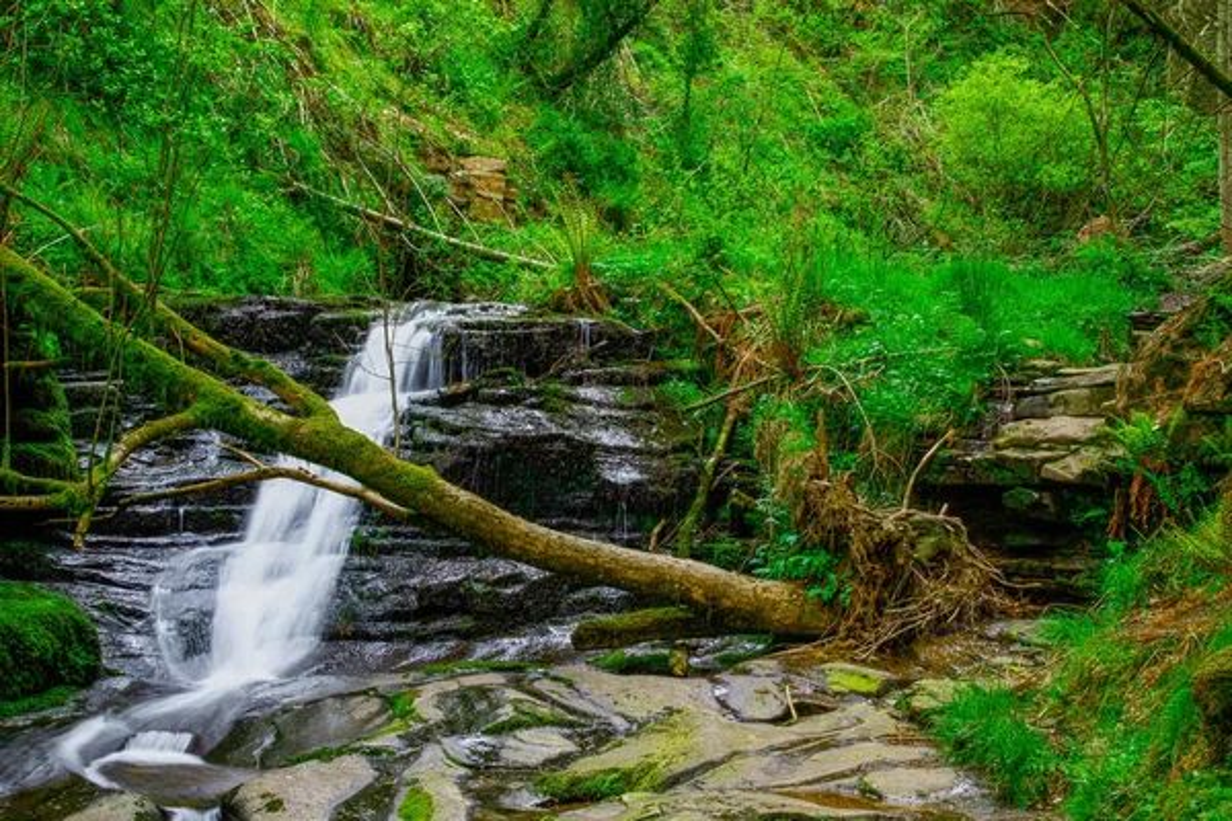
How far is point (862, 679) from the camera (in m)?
5.242
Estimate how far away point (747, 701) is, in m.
5.100
